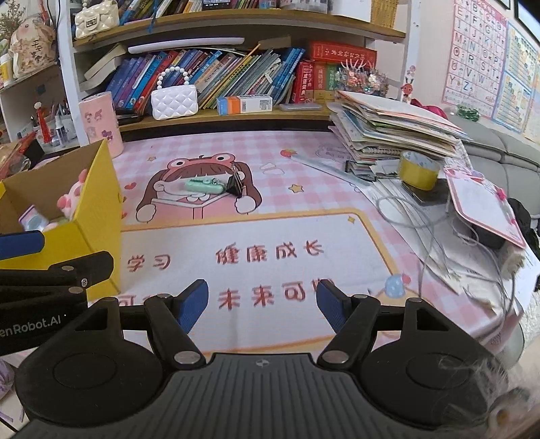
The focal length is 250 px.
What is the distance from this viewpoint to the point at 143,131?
65.6 centimetres

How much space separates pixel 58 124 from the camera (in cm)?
59.5

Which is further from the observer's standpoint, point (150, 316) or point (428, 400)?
point (150, 316)

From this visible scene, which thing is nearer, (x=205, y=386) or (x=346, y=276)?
(x=205, y=386)

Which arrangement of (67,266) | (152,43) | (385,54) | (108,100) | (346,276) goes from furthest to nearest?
(385,54) → (152,43) → (108,100) → (346,276) → (67,266)

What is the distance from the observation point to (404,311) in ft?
0.249

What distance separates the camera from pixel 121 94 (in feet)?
1.954

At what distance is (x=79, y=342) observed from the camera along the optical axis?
0.173ft

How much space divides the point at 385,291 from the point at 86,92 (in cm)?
85.5

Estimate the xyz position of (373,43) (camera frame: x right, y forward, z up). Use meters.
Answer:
(0.411, 0.678, 0.663)

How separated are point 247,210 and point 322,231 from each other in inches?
4.65

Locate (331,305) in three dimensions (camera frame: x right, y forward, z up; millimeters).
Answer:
(33, 110, -38)

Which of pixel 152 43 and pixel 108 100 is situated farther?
pixel 152 43

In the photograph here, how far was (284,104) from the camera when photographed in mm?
664

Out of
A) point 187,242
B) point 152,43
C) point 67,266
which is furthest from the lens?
point 152,43

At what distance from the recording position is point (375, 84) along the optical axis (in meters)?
0.609

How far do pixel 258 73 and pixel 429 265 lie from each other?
0.629m

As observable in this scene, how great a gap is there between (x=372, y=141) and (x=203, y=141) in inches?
15.45

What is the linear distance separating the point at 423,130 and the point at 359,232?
0.937ft

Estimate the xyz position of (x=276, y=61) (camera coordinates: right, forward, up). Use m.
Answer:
(0.043, 0.600, 0.454)

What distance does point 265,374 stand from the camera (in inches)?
2.03

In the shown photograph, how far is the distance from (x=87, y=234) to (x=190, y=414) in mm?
232

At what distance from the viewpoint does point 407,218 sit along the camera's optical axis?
0.375m
